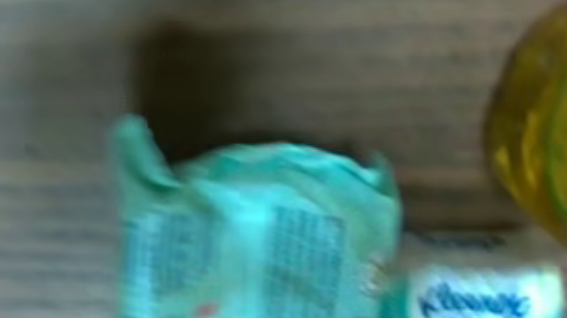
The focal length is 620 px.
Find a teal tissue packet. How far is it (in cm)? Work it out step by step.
Pixel: (263, 225)
Edge pixels: (123, 291), (380, 294)
Apparent size = sqrt((380 - 123)^2 + (294 - 291)^2) = 257 px
Actual size ≈ 6.2 cm
Distance from the camera = focal length * actual size / apparent size = 620 * 6.2 / 257 = 15.0 cm
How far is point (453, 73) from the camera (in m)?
0.170
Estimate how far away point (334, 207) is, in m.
0.142
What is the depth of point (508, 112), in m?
0.167
